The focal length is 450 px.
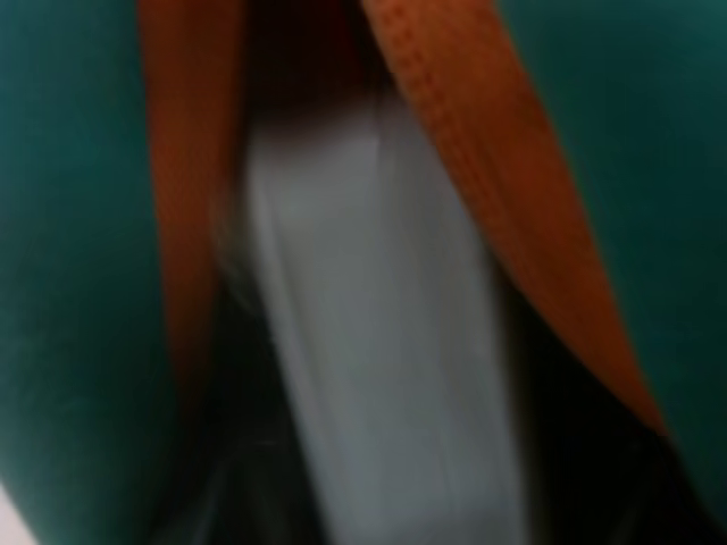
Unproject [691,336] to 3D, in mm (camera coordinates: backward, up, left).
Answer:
(-49, -7, -36)

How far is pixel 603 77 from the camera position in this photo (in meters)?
0.047

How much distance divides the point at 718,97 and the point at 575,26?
0.016 m

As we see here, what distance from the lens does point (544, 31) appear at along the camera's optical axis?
1.90 inches

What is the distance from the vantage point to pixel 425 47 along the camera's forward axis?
0.053 m

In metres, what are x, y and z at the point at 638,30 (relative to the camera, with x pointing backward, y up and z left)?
(-0.045, 0.025, -0.028)

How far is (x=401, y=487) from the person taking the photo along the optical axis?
0.196 feet

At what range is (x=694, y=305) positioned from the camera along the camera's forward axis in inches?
1.83

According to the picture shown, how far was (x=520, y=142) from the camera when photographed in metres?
0.053

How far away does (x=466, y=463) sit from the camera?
0.197 feet

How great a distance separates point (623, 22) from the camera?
0.046m

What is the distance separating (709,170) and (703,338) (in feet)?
0.060

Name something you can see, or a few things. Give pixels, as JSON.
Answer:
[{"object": "white box", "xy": [382, 342]}]
